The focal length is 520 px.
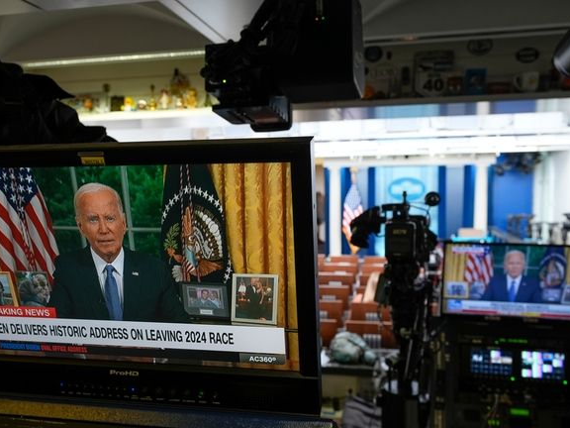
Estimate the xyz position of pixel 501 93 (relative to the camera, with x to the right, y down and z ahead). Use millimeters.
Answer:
(1680, -935, 4107)

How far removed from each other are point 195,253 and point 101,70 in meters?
4.30

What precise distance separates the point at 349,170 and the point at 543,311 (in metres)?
13.7

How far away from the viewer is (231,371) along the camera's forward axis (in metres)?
1.10

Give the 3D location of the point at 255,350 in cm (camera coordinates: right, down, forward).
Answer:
(-6, 28, 108)

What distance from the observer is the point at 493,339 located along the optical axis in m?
3.26

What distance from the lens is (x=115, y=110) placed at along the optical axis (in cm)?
481

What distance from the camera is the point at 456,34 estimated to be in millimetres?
3810

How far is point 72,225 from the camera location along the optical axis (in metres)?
1.10

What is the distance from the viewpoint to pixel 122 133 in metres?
5.36

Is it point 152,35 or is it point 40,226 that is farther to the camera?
point 152,35

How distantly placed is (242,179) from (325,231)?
14641 millimetres

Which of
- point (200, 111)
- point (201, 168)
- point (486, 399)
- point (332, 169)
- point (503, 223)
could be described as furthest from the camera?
point (503, 223)

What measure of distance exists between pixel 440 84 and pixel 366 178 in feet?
43.3

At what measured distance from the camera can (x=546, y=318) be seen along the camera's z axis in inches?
126

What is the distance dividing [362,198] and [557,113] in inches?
478

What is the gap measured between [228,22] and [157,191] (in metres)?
2.13

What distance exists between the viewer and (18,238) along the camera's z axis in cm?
113

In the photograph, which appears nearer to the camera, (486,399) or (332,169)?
(486,399)

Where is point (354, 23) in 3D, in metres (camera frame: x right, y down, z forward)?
(0.31, -0.85, 2.33)

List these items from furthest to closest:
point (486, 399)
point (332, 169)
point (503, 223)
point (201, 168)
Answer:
point (503, 223), point (332, 169), point (486, 399), point (201, 168)

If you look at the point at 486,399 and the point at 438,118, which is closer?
the point at 486,399

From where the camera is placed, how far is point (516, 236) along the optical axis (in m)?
16.0
